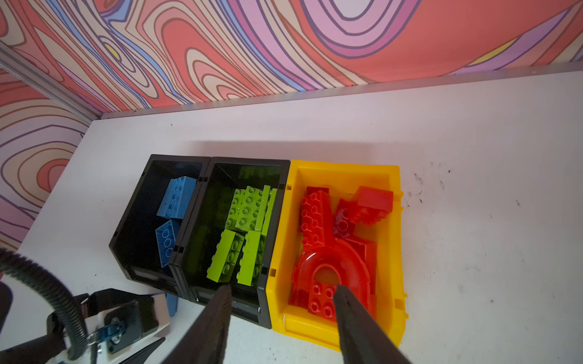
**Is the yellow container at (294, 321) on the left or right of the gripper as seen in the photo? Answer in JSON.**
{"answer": "right"}

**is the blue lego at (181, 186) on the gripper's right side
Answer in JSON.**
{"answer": false}

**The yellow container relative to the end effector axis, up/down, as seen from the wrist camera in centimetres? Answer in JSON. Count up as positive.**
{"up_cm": -13.1}

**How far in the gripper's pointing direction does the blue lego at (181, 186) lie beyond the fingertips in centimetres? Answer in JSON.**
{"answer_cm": 23.8}

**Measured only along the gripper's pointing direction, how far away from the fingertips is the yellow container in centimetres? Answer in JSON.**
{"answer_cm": 6.6}

